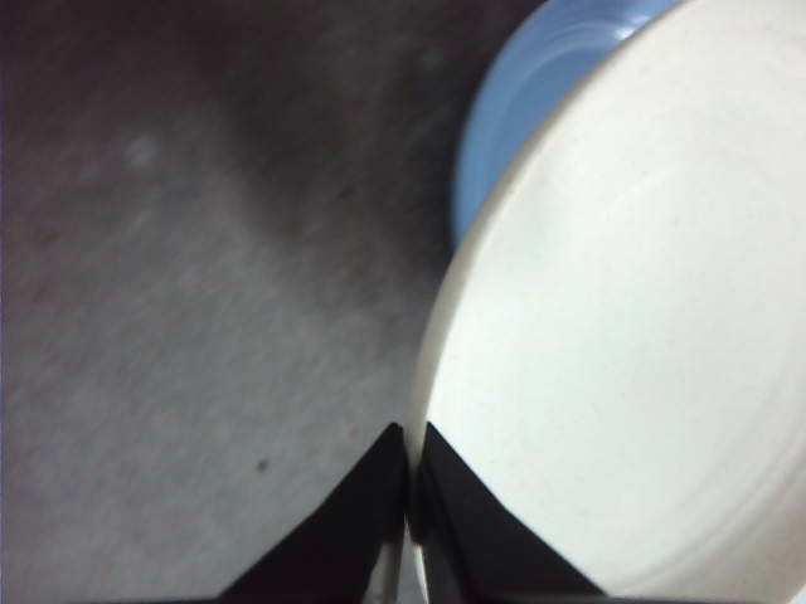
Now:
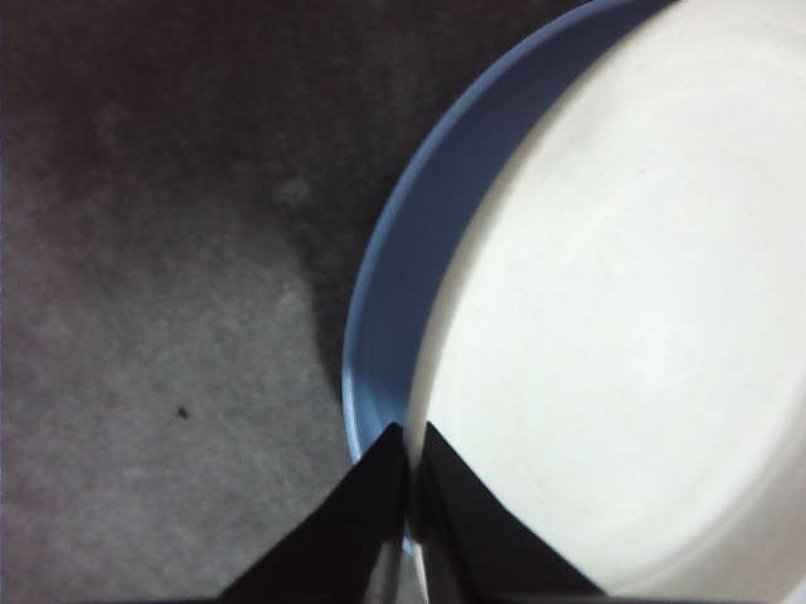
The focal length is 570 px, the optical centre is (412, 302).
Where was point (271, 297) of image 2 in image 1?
[410, 128]
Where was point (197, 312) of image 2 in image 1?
[370, 126]
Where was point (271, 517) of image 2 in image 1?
[384, 293]
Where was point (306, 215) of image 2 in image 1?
[437, 80]
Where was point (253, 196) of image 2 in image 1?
[412, 60]
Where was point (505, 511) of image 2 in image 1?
on the gripper
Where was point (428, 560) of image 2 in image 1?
on the gripper
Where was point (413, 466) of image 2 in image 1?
on the gripper
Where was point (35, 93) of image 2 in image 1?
out of view
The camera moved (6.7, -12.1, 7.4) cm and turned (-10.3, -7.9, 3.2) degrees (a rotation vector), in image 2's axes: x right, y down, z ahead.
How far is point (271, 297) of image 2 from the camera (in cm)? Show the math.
Match in image 1: (410, 128)
Lens distortion: small
With the camera's turn undone = (410, 128) rotated by (10.3, 7.9, -3.2) degrees = (478, 4)
Parallax in y = 4 - 297 = -293 px
Pixels from centre = 4 - 302 = -298 px
Depth = (focal length * move down - pixels from centre * move ahead) / parallax = (570 * (-12.1) - (-298) * 7.4) / (-293) = (-6897 - (-2205.2)) / (-293) = -4691.8 / (-293) = 16.0 cm
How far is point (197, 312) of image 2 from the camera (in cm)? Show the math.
Match in image 1: (370, 126)
Lens distortion: small
With the camera's turn undone = (370, 126) rotated by (10.3, 7.9, -3.2) degrees = (435, 7)
Parallax in y = 7 - 312 = -305 px
Pixels from centre = 7 - 302 = -295 px
Depth = (focal length * move down - pixels from centre * move ahead) / parallax = (570 * (-12.1) - (-295) * 7.4) / (-305) = (-6897 - (-2183)) / (-305) = -4714 / (-305) = 15.5 cm
